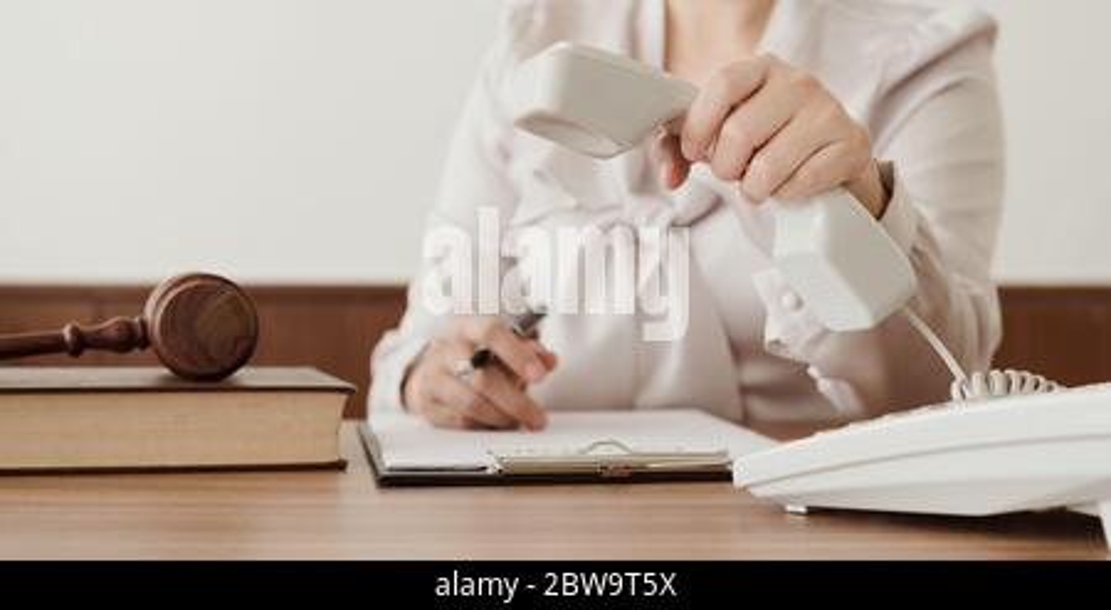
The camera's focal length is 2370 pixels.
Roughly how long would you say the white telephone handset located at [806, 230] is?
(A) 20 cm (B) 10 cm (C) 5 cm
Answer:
A
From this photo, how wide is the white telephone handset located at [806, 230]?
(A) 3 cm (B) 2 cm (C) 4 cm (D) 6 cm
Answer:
C
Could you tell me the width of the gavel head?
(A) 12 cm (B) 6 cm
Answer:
B
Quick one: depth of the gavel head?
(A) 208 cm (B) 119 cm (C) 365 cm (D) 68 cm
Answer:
B
